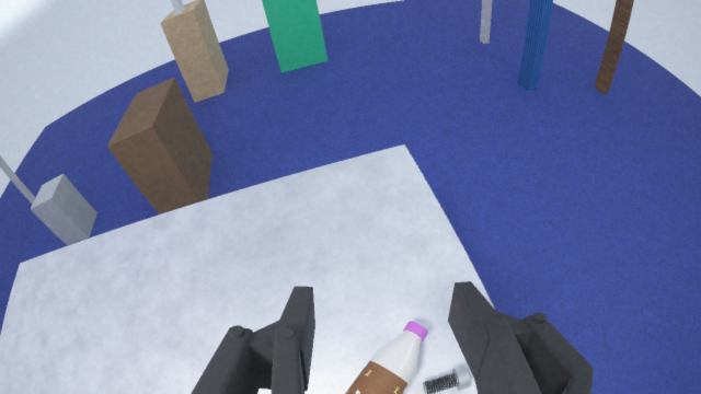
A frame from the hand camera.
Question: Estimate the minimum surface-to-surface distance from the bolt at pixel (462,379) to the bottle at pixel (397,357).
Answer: 1.5 cm

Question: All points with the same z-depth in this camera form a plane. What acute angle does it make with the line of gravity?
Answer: 49 degrees

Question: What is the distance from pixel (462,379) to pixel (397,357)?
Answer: 8.9 cm

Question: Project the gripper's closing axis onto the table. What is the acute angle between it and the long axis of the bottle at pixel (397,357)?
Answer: 54 degrees

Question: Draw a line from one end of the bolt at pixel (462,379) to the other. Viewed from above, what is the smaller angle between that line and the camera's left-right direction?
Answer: 10 degrees

